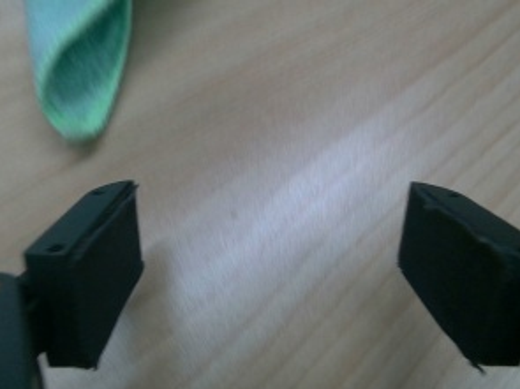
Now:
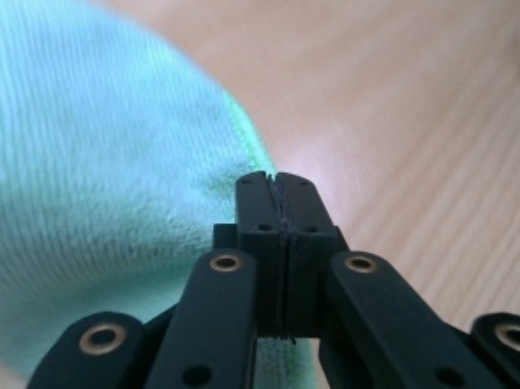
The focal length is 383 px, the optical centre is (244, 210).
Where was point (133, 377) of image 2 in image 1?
on the gripper
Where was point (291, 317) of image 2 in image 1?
moved
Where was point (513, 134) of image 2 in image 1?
out of view
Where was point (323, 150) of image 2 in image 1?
out of view
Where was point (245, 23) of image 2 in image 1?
out of view
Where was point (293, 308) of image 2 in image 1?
moved
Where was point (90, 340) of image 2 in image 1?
on the gripper
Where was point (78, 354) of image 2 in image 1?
on the gripper
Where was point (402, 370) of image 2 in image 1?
on the gripper
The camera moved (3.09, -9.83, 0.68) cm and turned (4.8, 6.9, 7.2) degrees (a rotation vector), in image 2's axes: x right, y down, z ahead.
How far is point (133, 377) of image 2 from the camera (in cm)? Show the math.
Same point in image 1: it moves with the camera, so can't triangulate
Depth ≈ 5.7 cm
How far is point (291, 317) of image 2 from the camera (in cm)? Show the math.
Same point in image 1: it moved, so can't triangulate
Depth ≈ 9.0 cm
